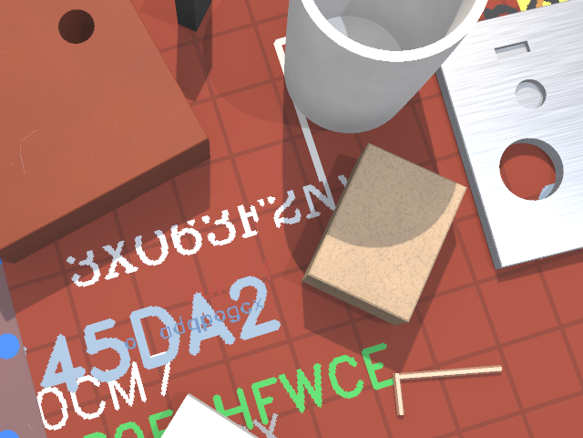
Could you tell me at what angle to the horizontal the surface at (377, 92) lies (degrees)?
88°.
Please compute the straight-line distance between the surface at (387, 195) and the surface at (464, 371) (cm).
9 centimeters.
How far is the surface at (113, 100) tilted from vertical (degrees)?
90°.
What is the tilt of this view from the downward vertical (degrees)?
11°.
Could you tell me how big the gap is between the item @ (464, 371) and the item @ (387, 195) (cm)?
2 centimeters.
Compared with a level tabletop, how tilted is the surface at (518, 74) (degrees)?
0°.
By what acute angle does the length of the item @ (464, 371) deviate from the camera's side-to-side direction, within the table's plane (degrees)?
5°.
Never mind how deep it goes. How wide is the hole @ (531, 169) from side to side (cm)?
3 centimeters.
